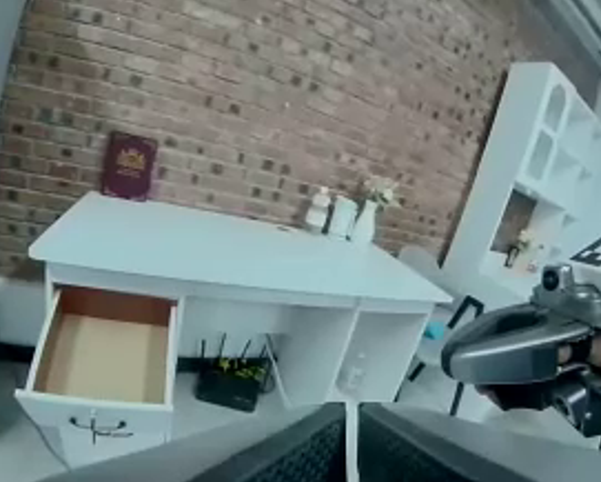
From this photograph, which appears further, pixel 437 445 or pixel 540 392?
pixel 540 392

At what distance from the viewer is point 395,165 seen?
1565mm

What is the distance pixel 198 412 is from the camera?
1.263 meters

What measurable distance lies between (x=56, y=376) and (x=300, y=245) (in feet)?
2.802

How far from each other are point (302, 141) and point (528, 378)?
1.286m

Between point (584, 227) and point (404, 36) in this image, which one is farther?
point (584, 227)

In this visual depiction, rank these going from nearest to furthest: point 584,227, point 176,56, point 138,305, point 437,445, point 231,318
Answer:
point 437,445 → point 138,305 → point 176,56 → point 231,318 → point 584,227

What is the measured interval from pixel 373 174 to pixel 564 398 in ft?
4.641

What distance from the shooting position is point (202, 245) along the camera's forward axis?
3.170ft

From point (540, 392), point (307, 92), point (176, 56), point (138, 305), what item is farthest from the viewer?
point (307, 92)

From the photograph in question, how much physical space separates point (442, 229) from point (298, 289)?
128.1cm

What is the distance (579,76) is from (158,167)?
2.881 m

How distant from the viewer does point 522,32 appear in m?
1.565

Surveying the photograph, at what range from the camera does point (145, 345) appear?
0.830 m

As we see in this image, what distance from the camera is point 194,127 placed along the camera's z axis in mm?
1194

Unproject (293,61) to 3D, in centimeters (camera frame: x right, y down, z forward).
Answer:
(-3.8, -70.5, 123.3)

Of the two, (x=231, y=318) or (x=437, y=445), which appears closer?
(x=437, y=445)

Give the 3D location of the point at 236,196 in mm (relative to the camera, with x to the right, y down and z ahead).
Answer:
(-259, -177, 1342)

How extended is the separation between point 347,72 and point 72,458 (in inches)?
67.80

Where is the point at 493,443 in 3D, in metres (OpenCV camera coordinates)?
(0.043, 0.047, 0.062)

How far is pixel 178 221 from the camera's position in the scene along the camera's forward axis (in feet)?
3.664

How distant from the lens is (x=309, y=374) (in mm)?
1243

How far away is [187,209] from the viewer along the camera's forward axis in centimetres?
126.2
